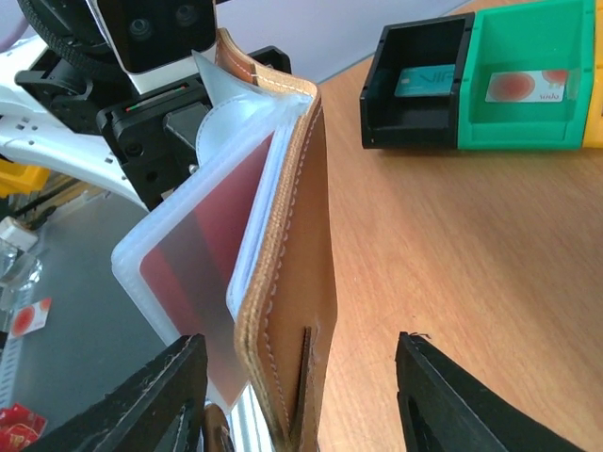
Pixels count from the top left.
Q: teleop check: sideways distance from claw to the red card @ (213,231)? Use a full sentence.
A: The left/right displacement of the red card @ (213,231) relative to the tool tip is 2.0 cm to the left.
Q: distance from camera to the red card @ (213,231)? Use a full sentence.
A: The estimated depth of the red card @ (213,231) from the camera is 8.5 cm.
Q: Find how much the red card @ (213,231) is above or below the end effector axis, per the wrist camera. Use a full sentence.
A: In the gripper's frame, the red card @ (213,231) sits relative to its pointing line, up or down, at 3.4 cm up.
